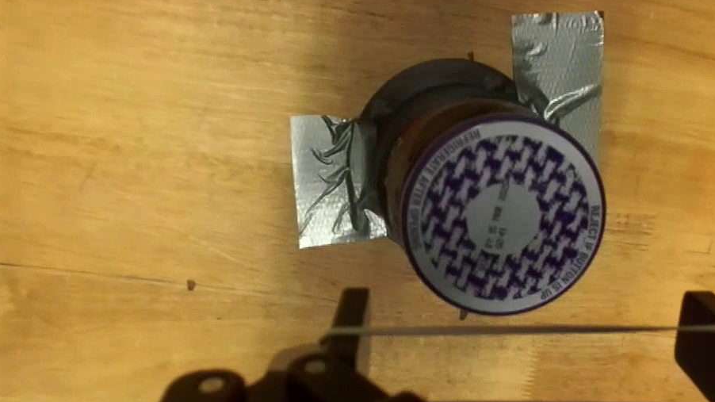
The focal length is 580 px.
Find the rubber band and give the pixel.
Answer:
[580,329]

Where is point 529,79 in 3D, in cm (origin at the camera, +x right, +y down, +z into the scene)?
(8.8, -6.2, 29.1)

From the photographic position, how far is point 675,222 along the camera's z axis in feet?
1.008

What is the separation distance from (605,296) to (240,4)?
0.247 meters

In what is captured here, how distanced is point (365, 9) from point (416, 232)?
15.8 cm

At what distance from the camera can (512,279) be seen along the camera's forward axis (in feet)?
0.568

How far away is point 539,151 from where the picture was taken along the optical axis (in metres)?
0.166

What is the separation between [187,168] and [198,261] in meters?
0.049

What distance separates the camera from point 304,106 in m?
0.299

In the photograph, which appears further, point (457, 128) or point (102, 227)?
point (102, 227)

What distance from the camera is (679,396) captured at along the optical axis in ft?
1.084

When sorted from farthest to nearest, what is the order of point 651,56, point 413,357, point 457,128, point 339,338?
point 413,357
point 651,56
point 457,128
point 339,338

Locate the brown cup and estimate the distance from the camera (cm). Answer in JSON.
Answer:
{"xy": [504, 214], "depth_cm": 17.0}

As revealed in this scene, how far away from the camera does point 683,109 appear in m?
0.295

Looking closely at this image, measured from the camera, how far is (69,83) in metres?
0.300

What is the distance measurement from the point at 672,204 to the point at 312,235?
0.647ft

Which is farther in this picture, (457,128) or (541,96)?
(541,96)

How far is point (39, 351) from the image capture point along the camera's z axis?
32.8 centimetres

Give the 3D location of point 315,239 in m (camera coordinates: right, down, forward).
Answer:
(-0.022, 0.020, 0.311)
